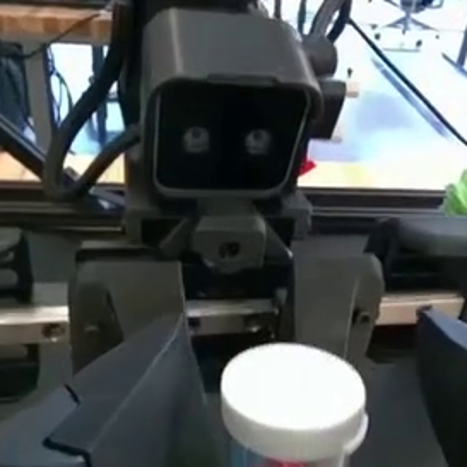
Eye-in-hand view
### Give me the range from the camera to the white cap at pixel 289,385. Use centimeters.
9.9 centimeters

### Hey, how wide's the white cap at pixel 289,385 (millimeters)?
25 millimeters

